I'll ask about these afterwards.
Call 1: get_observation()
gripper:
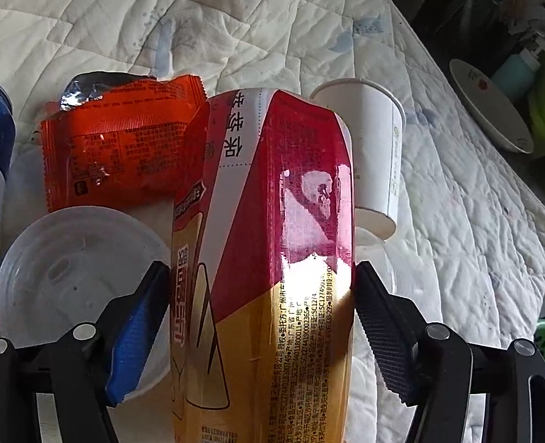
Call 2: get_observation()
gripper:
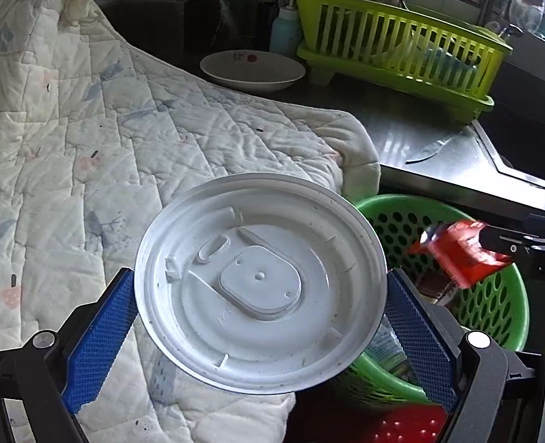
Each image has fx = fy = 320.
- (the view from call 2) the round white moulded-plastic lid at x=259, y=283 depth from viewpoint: 0.12 m
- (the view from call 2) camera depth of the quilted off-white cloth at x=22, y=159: 0.31 m
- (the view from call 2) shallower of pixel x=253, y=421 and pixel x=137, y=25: Pixel x=253, y=421
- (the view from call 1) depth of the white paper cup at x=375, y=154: 0.17 m
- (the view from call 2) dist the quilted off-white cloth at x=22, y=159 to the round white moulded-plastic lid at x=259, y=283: 0.37 m
